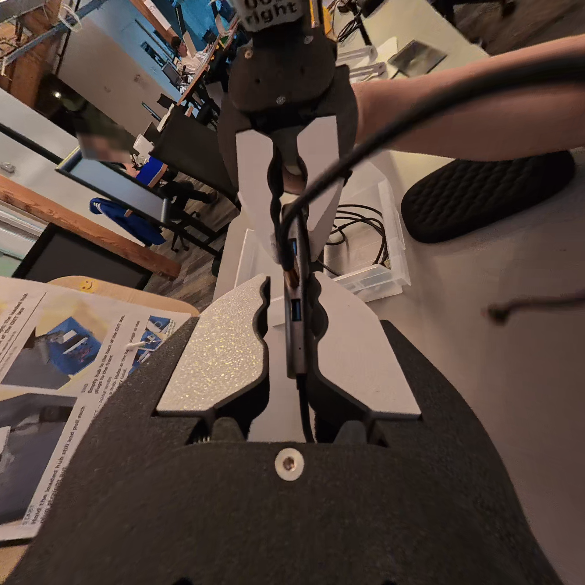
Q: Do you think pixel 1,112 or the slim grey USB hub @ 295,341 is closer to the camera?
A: the slim grey USB hub @ 295,341
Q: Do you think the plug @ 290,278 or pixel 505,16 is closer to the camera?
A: the plug @ 290,278
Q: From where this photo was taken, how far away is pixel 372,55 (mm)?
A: 749 millimeters
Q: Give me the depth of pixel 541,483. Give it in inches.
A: 8.2 inches
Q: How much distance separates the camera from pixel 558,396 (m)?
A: 0.223 meters
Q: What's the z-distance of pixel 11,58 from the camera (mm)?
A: 3813 millimeters
